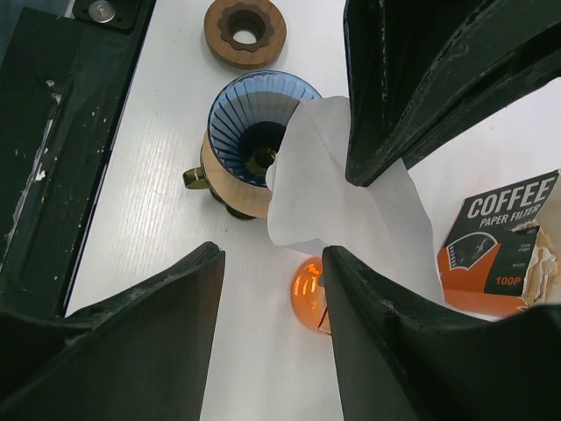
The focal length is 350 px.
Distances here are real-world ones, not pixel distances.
A straight line from the point at (167, 324) to the point at (287, 236) would be four inches long.
A straight line from the point at (344, 378) to the point at (55, 47) would be eighteen inches long.
A straight line from the point at (224, 296) to the point at (183, 236) would be three inches long.
Of the point at (344, 378) and the point at (183, 236), the more remote from the camera is the point at (183, 236).
The distance between the lens and the point at (224, 296) is fifteen inches.
